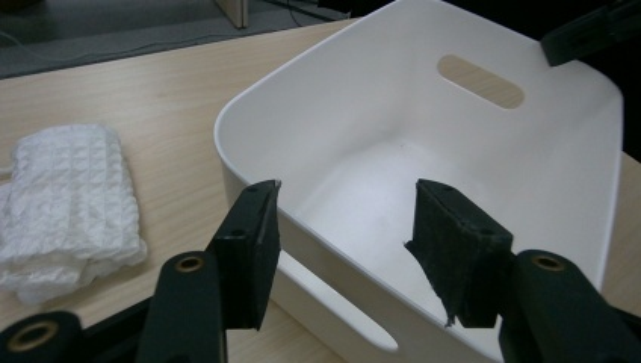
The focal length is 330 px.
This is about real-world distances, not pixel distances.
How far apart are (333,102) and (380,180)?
96 millimetres

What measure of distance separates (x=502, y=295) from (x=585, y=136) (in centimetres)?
25.6

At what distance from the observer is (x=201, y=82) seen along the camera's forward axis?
1.305 ft

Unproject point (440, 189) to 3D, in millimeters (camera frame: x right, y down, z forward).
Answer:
(34, 2, 93)

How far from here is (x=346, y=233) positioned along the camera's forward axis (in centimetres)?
29.2

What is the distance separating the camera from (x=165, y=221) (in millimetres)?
280

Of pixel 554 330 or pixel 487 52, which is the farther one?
pixel 487 52

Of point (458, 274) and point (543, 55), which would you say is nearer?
point (458, 274)

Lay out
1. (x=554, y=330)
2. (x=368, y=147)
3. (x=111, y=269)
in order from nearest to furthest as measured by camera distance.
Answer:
(x=554, y=330) → (x=111, y=269) → (x=368, y=147)

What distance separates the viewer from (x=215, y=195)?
0.303 metres

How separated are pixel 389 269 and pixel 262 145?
14.7 centimetres

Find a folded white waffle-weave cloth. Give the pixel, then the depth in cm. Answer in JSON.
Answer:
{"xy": [64, 200], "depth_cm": 24.1}

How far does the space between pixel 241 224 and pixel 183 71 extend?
1.287 feet

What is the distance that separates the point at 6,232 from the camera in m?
0.222

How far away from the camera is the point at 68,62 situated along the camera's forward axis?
1.281 meters

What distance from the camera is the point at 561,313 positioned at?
0.053 meters

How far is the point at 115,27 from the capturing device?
146.3 cm

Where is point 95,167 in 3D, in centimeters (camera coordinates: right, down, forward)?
(-18.3, -1.2, 26.5)
